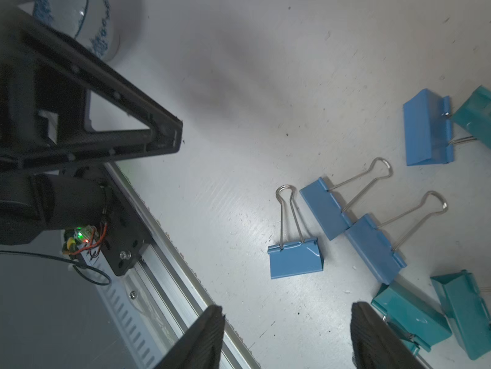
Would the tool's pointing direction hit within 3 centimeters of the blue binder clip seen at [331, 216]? No.
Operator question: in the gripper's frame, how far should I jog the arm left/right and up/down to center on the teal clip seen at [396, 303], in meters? Shift 0.095 meters right and 0.056 meters down.
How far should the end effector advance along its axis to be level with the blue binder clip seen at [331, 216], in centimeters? Roughly 9.1 centimeters.
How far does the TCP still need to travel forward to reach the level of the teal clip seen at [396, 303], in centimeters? 4.6 centimeters along the approach axis.
